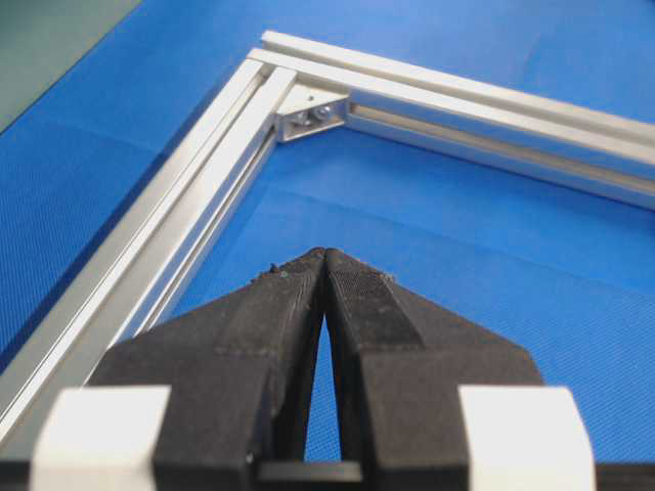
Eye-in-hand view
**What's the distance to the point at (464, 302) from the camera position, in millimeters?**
277

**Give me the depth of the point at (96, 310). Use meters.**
0.236

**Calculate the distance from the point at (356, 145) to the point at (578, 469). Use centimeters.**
28.7

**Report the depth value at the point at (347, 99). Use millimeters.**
331

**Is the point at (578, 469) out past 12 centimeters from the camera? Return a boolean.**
false

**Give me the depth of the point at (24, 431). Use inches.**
8.2

